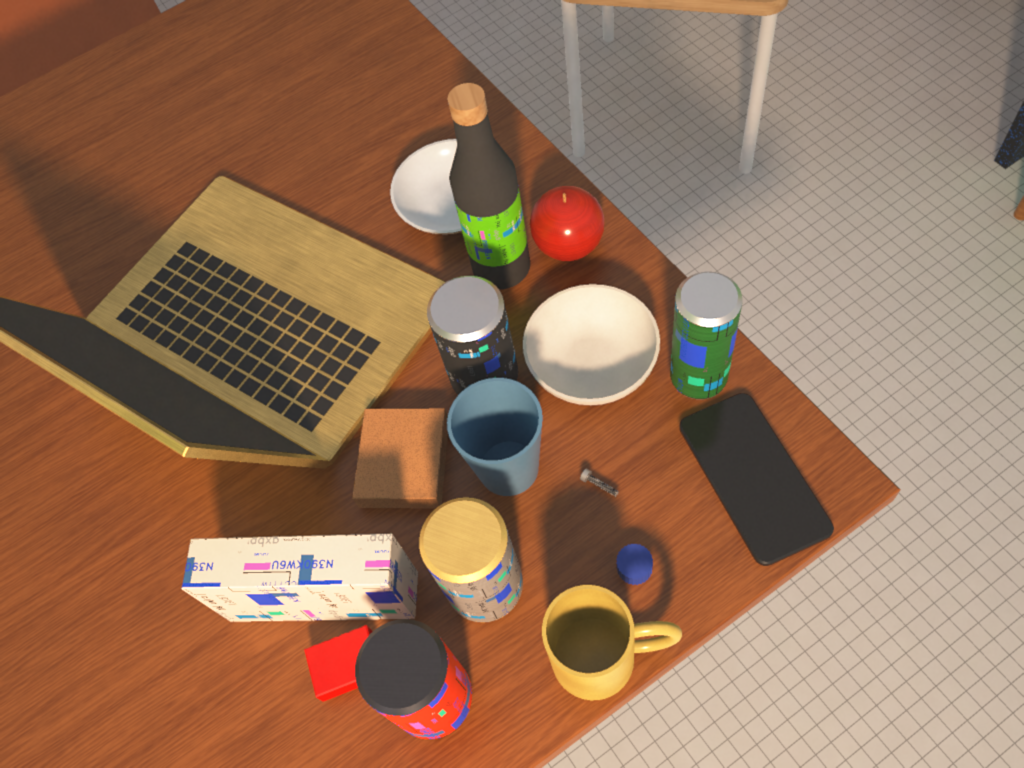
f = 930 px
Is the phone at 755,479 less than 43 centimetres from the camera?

no

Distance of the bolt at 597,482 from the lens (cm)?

I'd say 81.5 centimetres.

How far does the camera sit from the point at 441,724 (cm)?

It's roughly 69.5 centimetres from the lens.

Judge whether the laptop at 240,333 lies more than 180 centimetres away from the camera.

no

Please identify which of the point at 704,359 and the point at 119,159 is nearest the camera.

The point at 704,359 is in front.

